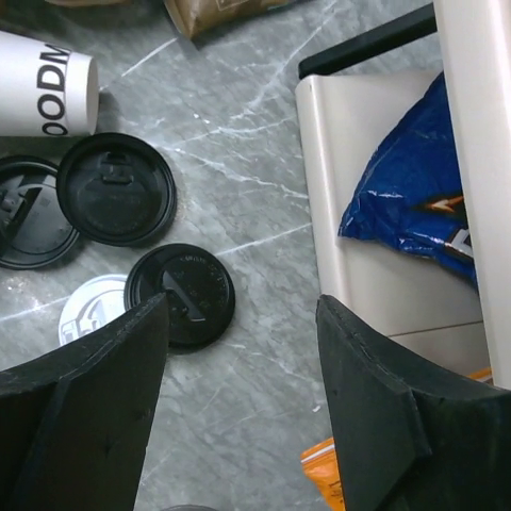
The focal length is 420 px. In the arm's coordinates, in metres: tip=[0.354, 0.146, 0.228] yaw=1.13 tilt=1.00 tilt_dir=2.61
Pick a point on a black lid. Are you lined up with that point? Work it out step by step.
Black lid: pixel (196, 281)
Spot straight below the gripper: (221, 304)
Error right in the picture: about -0.020 m
Error up in the picture: about 0.018 m
Picture right, in the arm's axes = (cos(yaw), sin(yaw)) = (cos(1.13), sin(1.13)) = (0.427, 0.904)
Picture up, in the arm's axes = (-sin(yaw), cos(yaw)) = (-0.904, 0.427)
Move = error right * picture right + error up * picture up = -0.020 * (0.427, 0.904) + 0.018 * (-0.904, 0.427) = (-0.025, -0.010) m
Target = tip + move = (0.354, 0.146) + (-0.025, -0.010) = (0.329, 0.136) m
Distance to move = sqrt((-0.025)^2 + (-0.010)^2) = 0.027 m
Lined up (within 0.02 m)? 0.027 >= 0.02, so no
